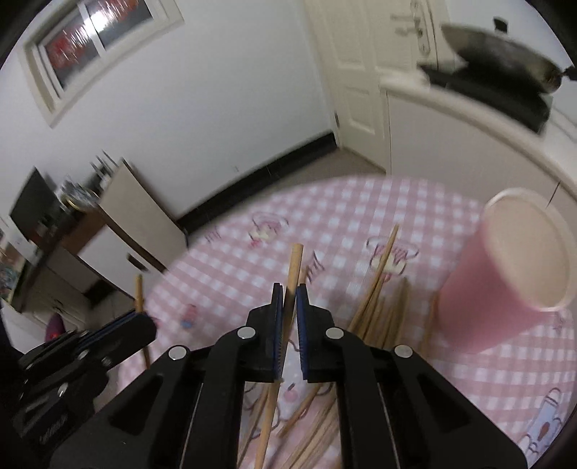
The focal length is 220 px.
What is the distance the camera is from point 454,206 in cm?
20.9

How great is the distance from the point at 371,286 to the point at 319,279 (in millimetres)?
51

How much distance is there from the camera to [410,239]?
20.6 cm

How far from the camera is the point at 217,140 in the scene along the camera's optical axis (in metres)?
1.284

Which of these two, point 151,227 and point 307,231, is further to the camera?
point 151,227

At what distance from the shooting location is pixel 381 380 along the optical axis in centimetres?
6.2

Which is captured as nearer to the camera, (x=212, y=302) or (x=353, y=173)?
(x=212, y=302)

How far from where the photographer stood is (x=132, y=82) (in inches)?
31.64

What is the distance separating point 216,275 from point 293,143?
1.457 meters

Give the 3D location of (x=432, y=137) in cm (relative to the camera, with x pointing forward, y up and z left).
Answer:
(32.7, 18.4, -27.3)

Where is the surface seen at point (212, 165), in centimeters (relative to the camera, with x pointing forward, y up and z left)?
(137.8, 46.9, 49.7)

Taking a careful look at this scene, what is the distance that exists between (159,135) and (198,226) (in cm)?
70.8

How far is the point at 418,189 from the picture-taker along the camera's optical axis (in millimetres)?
241

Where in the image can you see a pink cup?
(505, 274)

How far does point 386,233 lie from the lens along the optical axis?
22.0cm

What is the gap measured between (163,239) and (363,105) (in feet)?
4.554

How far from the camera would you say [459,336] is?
12.5 centimetres

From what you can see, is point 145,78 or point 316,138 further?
point 316,138
